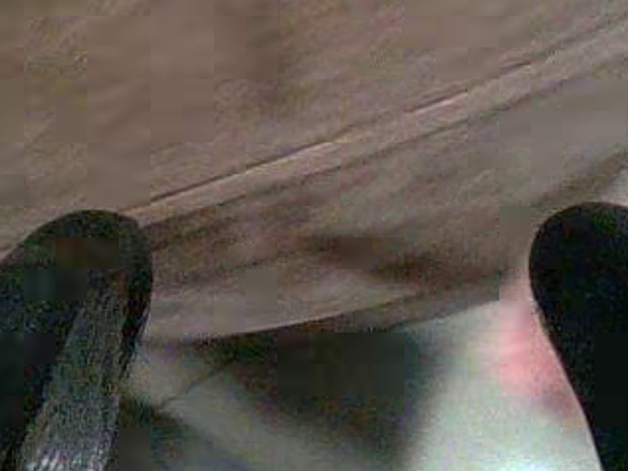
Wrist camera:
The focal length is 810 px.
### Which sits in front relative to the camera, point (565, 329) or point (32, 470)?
point (32, 470)

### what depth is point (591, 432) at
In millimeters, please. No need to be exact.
~97 millimeters

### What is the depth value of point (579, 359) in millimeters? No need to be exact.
~98 millimeters

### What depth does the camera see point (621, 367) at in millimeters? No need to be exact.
~87 millimeters

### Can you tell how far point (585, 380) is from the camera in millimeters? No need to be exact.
~97 millimeters

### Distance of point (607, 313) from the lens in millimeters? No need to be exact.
~89 millimeters

